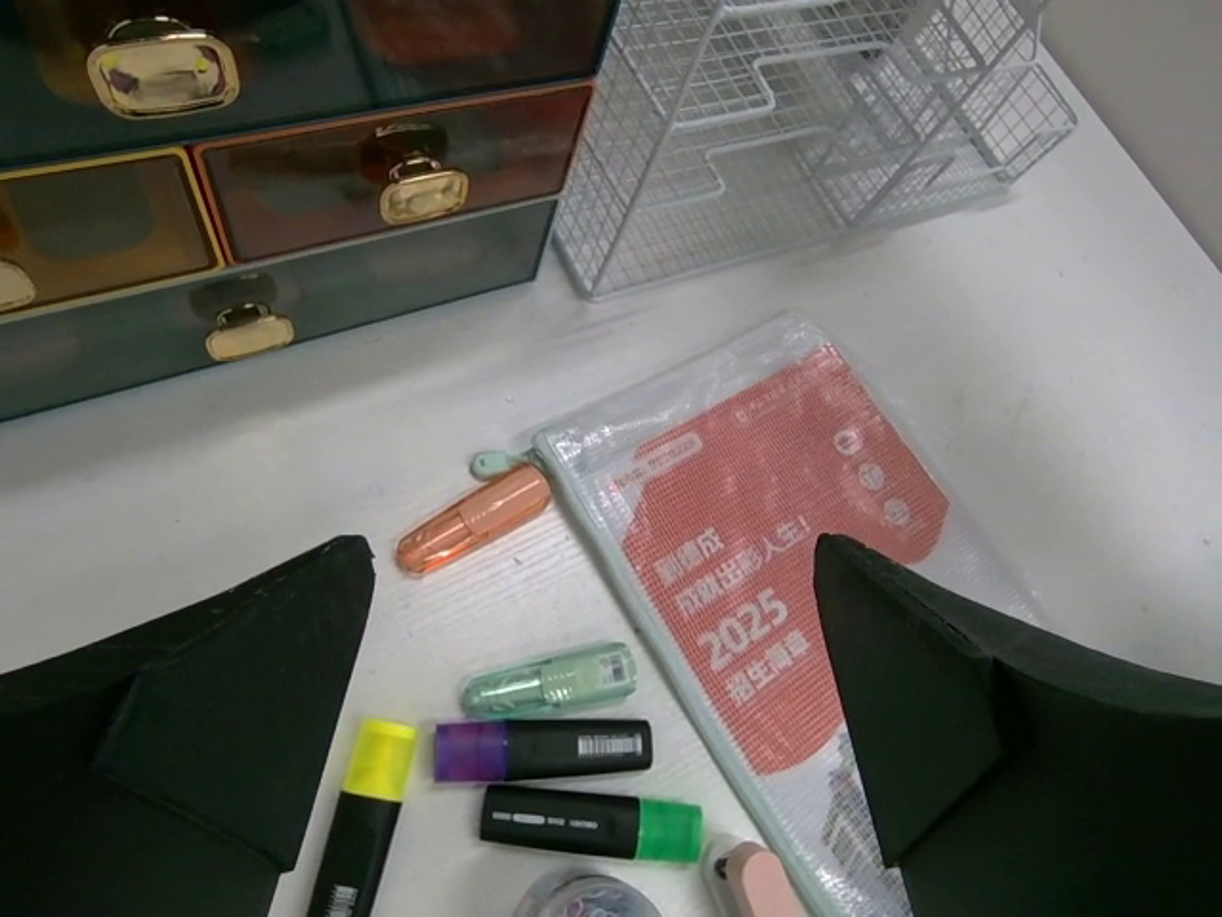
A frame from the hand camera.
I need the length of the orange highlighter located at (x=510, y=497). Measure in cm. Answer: 8.4 centimeters.
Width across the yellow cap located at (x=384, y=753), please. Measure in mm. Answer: 25 millimeters.
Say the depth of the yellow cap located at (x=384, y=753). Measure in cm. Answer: 32.9 centimeters.
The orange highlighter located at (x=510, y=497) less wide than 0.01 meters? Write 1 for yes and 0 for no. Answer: 0
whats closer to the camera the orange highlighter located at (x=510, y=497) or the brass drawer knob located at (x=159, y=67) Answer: The brass drawer knob.
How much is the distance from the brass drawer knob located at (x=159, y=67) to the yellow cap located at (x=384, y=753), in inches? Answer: 10.6 inches.
